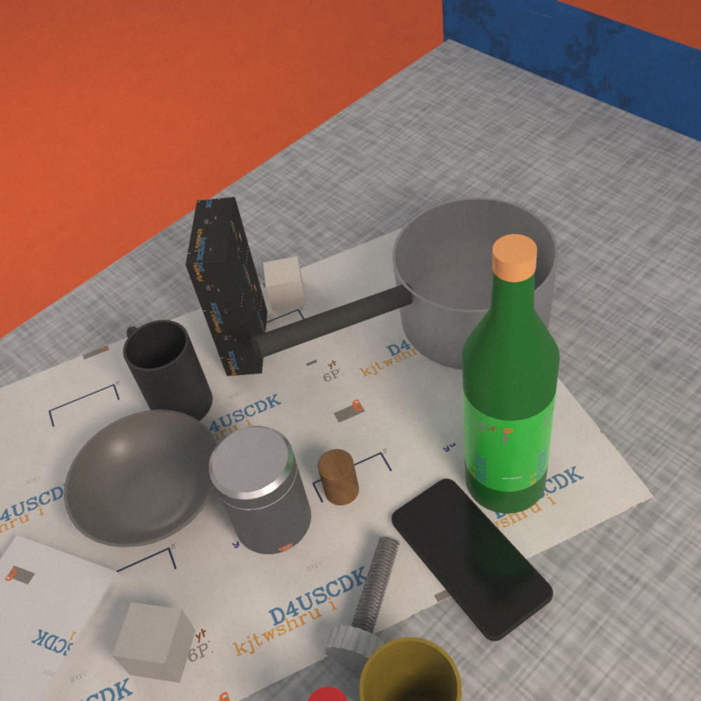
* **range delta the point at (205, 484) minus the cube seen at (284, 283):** -13.0 cm
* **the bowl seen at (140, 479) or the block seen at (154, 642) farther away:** the bowl
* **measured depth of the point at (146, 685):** 72.6 cm
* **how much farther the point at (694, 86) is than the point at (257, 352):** 24.9 cm
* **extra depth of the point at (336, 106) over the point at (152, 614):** 159.8 cm
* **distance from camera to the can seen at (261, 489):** 70.9 cm
